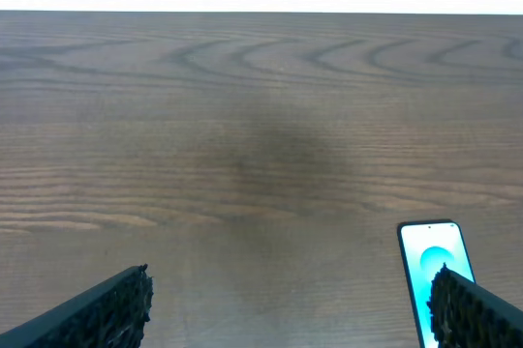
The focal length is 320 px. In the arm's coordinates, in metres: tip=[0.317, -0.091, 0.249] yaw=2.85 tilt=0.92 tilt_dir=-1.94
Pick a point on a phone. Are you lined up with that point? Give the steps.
Phone: at (432, 245)
Going straight down, the gripper lands at: (268, 316)
Error right in the image ≈ 0.186 m
Error up in the image ≈ 0.077 m
Image right, in the arm's axes = (cos(yaw), sin(yaw)) = (cos(2.85), sin(2.85)) = (-0.958, 0.287)
Image up, in the arm's axes = (-sin(yaw), cos(yaw)) = (-0.287, -0.958)
Move = error right · image right + error up · image up = 0.186 · (-0.958, 0.287) + 0.077 · (-0.287, -0.958) = (-0.200, -0.020) m
Target = tip + move = (0.317, -0.091) + (-0.200, -0.020) = (0.117, -0.111) m
Length of the move = √((-0.200)² + (-0.020)²) = 0.201 m
Lined up (within 0.02 m)? 0.201 ≥ 0.02, so no
